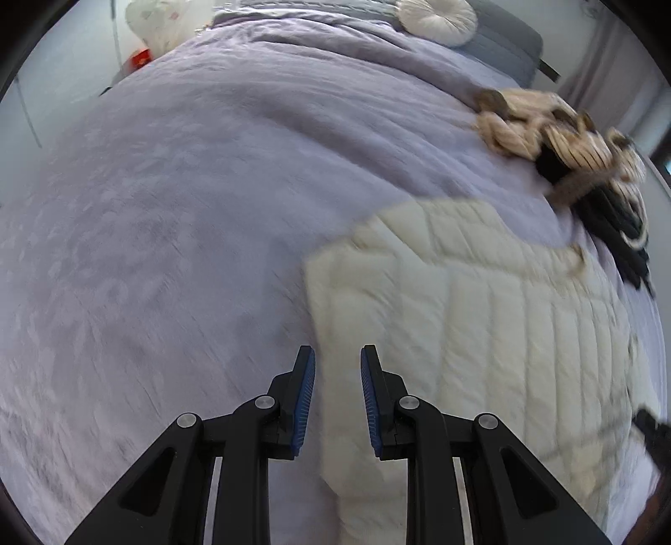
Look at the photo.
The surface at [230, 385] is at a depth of 14.7 cm.
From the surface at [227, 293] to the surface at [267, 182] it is 11.5 cm.
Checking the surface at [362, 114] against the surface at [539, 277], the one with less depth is the surface at [539, 277].
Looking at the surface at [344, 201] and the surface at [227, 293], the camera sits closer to the surface at [227, 293].
